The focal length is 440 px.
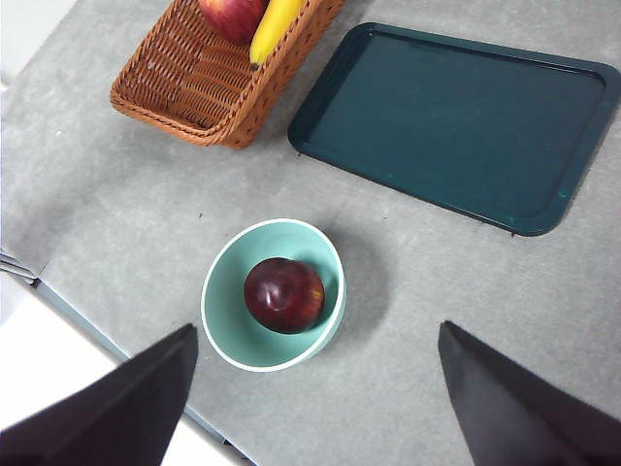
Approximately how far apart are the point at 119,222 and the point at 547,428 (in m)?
0.503

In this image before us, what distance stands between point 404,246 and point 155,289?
0.254m

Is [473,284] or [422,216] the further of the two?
[422,216]

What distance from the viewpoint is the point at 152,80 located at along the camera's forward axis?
522 mm

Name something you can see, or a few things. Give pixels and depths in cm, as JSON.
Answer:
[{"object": "bowl", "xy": [225, 320], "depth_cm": 35.0}, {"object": "dark teal tray", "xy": [456, 126], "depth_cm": 39.0}]

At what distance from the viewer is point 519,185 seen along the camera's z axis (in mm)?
350

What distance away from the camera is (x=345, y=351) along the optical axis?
1.160ft

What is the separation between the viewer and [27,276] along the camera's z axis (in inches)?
20.65

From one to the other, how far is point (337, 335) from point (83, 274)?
306mm

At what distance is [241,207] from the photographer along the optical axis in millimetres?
447

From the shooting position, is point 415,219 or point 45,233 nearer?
point 415,219

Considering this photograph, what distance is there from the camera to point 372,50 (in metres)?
0.458

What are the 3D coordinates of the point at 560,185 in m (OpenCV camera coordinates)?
(0.185, -0.035, 0.336)

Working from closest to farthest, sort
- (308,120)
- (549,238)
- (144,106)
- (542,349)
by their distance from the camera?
(542,349)
(549,238)
(308,120)
(144,106)

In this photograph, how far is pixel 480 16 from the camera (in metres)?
0.429

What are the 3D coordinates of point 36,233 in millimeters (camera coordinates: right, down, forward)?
(-349, 2, 544)

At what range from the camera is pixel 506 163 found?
0.361 meters

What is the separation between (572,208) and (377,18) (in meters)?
0.287
